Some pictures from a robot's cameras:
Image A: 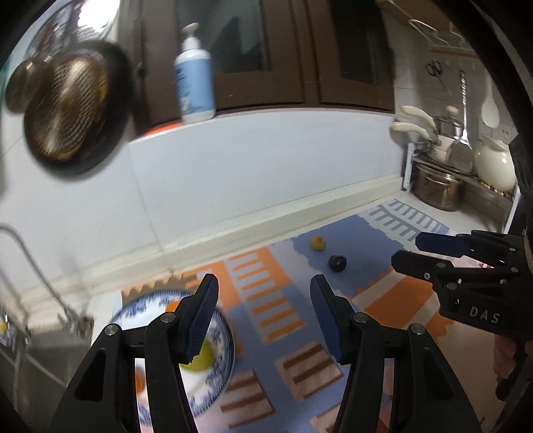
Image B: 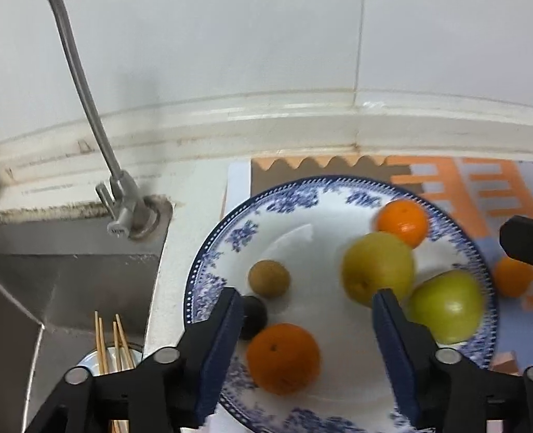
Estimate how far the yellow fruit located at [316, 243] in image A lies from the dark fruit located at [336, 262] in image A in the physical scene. distance from the dark fruit located at [336, 262] in image A to the yellow fruit located at [316, 243] in image A is roughly 64 millimeters
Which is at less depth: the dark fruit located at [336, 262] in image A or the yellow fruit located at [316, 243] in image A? In the comparison between the dark fruit located at [336, 262] in image A and the yellow fruit located at [316, 243] in image A, the closer to the camera is the dark fruit.
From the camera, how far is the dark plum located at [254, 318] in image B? The dark plum located at [254, 318] in image B appears at a camera distance of 187 millimeters.
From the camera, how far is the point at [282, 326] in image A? Looking through the camera, the point at [282, 326] in image A is about 247 millimeters away.
